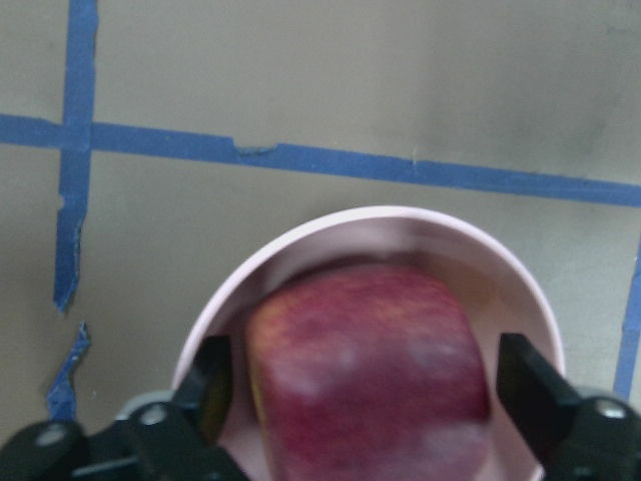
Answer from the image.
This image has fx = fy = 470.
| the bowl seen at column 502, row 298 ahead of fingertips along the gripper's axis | 4.1 cm |
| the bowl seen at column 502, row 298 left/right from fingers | 6.1 cm right |
